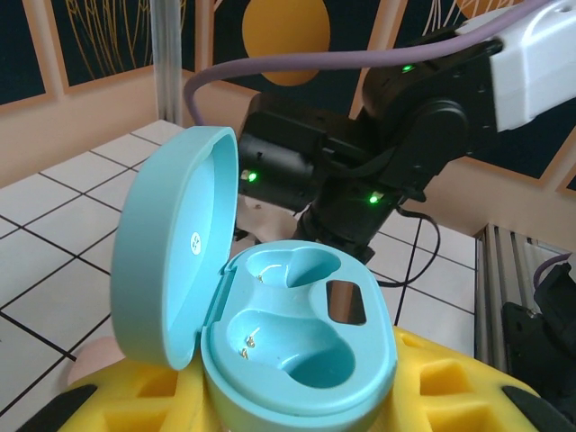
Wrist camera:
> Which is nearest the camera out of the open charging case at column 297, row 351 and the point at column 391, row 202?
The open charging case at column 297, row 351.
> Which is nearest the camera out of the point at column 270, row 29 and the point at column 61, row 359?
The point at column 61, row 359.
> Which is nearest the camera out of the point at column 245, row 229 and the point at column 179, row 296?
The point at column 179, row 296.
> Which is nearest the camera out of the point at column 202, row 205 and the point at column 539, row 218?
The point at column 202, row 205.
